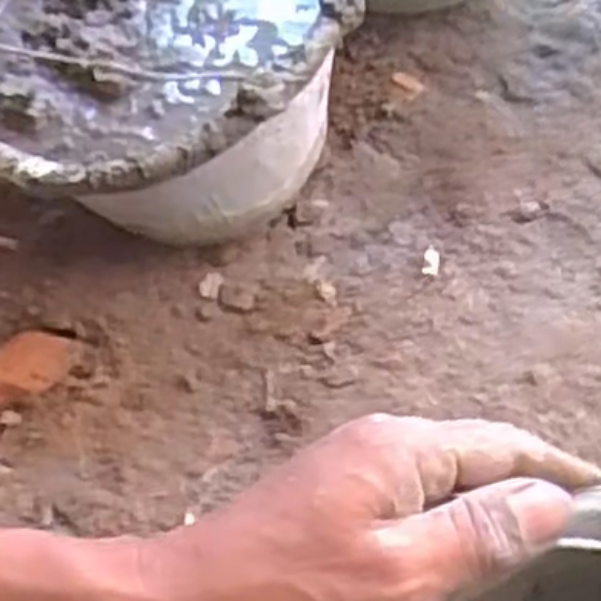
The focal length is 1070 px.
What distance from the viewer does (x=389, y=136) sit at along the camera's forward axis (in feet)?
2.34

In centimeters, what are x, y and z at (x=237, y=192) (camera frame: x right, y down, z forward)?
(-3.6, -6.1, 60.6)

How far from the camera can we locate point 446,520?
310 mm

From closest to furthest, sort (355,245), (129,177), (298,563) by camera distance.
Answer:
(298,563), (129,177), (355,245)

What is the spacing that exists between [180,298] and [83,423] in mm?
99

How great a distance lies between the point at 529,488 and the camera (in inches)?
12.62

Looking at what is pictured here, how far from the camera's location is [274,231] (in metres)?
0.69

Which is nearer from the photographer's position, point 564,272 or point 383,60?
point 564,272

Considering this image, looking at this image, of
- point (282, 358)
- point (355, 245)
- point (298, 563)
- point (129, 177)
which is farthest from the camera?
point (355, 245)

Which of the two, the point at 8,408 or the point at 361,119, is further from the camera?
the point at 361,119

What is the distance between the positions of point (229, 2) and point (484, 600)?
37.2cm

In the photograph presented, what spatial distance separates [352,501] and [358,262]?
14.90 inches

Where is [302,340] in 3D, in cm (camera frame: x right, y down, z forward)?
(0.1, 2.3, 62.6)

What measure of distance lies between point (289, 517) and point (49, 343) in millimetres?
368

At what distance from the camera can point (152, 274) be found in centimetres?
67.3

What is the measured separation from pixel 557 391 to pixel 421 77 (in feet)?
0.85

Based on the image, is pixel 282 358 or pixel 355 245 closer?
pixel 282 358

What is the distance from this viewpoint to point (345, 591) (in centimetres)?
29.6

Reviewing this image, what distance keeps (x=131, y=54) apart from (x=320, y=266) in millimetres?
181

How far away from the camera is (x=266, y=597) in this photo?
11.64 inches

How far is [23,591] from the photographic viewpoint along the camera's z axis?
305mm

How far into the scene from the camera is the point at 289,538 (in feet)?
0.99

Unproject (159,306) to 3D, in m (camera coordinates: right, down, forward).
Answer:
(-0.086, 0.003, 0.660)
